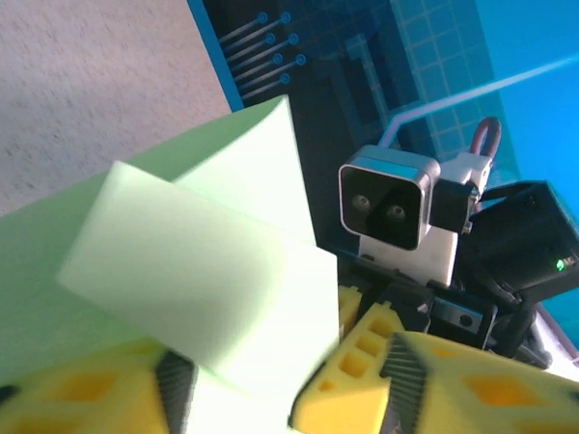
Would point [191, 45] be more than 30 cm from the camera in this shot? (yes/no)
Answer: Yes.
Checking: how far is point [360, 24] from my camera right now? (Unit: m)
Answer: ~0.611 m.
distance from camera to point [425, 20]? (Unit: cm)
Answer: ~57.9 cm.
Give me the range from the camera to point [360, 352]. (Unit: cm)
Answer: ~15.8 cm.
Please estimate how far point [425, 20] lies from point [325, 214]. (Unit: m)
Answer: ~0.374 m.
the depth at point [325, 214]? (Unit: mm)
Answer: ~751 mm.
